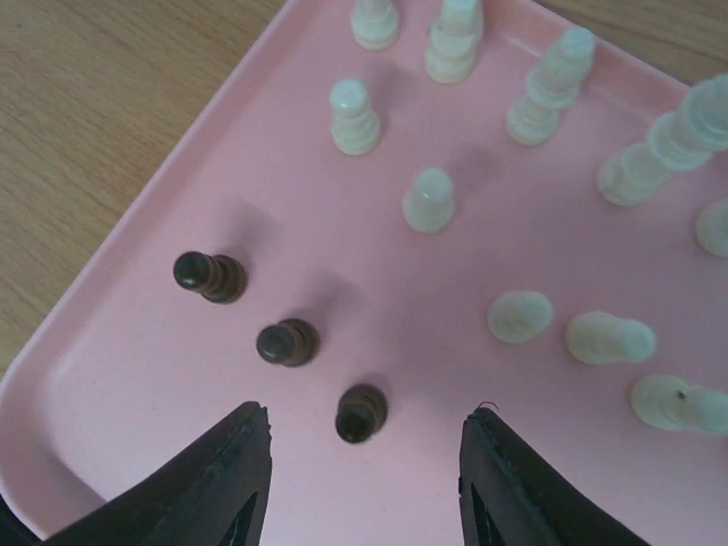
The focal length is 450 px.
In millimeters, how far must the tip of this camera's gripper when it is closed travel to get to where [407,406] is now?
45

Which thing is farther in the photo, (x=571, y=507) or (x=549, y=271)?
(x=549, y=271)

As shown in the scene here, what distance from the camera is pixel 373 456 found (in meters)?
0.137

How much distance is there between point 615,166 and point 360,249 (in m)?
0.082

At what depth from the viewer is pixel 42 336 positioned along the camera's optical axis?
139 millimetres

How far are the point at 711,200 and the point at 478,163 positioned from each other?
2.89 inches

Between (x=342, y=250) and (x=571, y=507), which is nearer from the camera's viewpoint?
(x=571, y=507)

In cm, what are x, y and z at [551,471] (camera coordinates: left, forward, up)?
(-2.8, 6.6, -3.0)

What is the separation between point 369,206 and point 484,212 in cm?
3.7

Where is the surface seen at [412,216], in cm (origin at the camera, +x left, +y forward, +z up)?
(-1.5, 13.8, 1.7)

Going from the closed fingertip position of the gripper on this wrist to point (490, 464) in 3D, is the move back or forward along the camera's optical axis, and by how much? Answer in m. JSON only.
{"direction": "back", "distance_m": 0.022}

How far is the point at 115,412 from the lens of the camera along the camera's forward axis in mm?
145

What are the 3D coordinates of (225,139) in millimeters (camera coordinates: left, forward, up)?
(48, 154, 46)

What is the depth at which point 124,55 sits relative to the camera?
0.165 meters

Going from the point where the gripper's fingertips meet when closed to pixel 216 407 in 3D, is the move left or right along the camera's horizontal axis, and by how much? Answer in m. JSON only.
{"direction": "left", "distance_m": 0.049}

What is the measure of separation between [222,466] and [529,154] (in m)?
0.129

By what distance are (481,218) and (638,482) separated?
0.299 ft

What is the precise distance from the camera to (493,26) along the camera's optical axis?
0.495 ft

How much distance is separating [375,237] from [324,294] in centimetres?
2.5

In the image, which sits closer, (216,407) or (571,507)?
(571,507)

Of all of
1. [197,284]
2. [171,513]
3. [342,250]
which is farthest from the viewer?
[342,250]

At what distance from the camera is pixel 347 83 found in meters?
0.125

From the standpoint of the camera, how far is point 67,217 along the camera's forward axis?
0.158m

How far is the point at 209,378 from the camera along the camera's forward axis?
144 mm

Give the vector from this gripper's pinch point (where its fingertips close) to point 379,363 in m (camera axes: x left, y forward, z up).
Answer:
(-0.004, 0.045, 0.005)

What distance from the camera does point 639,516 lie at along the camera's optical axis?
12.9cm

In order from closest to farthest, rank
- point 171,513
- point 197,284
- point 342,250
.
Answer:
point 171,513 → point 197,284 → point 342,250
